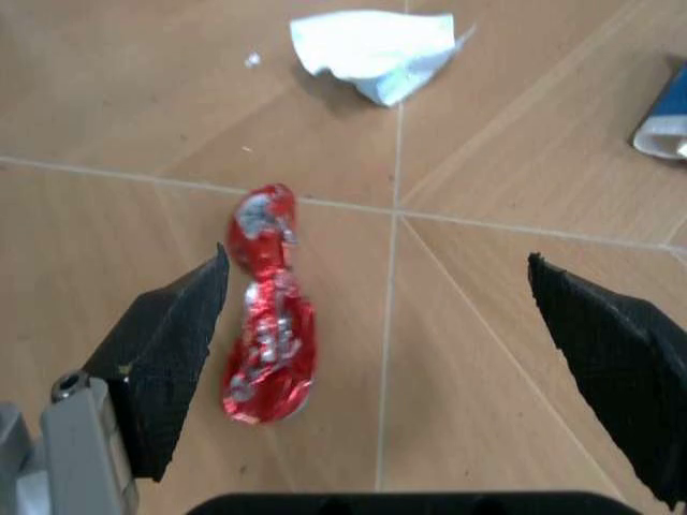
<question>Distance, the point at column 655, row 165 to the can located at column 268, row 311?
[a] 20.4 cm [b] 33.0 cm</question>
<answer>[b]</answer>
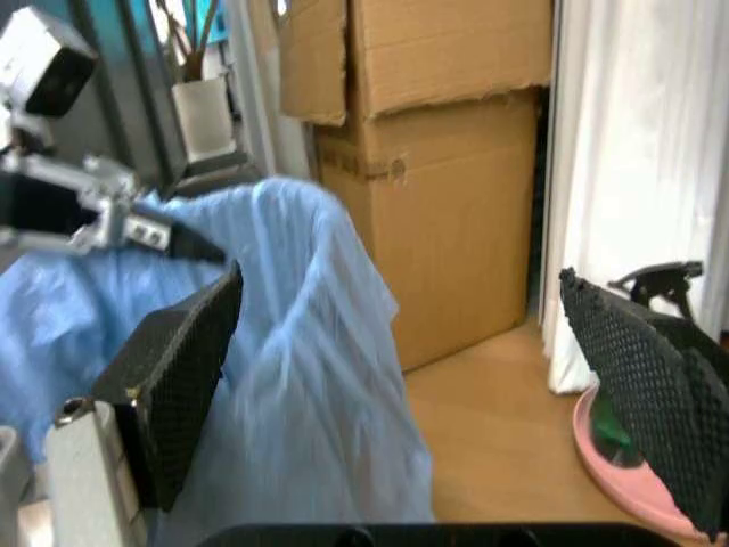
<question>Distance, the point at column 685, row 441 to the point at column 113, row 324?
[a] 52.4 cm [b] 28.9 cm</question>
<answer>[b]</answer>
